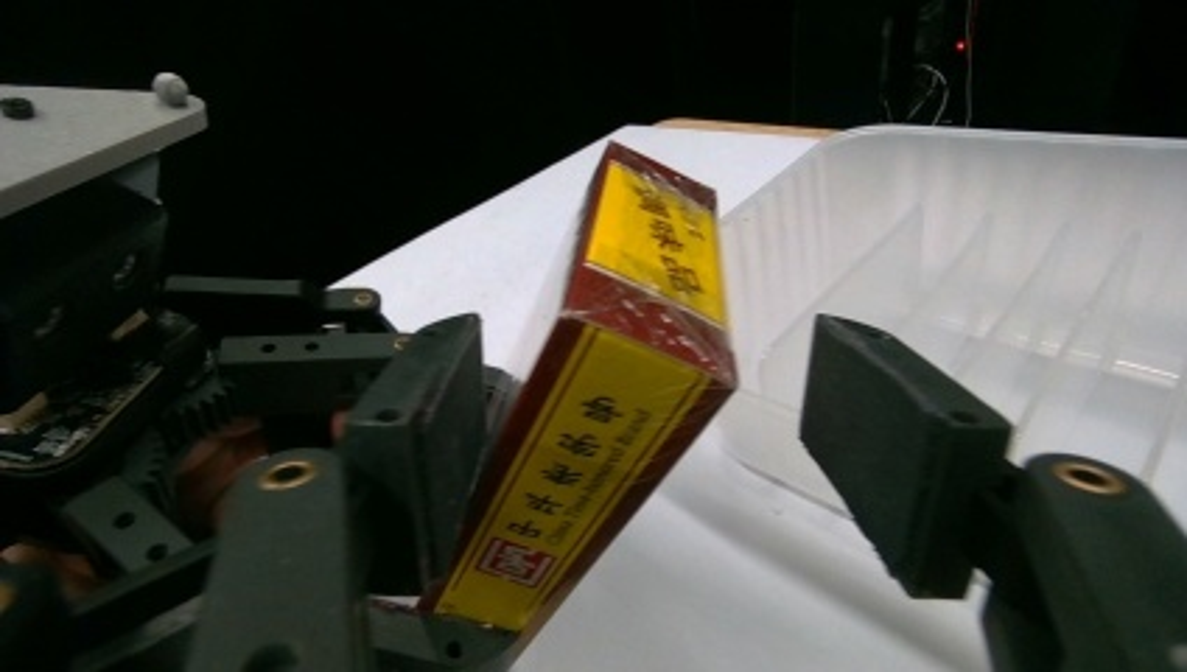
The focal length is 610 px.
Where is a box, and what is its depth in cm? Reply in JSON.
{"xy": [631, 379], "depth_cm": 7.4}
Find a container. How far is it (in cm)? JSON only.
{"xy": [992, 242], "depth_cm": 24.9}
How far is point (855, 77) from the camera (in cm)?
143.5
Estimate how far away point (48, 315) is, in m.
0.115
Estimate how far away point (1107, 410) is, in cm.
22.7
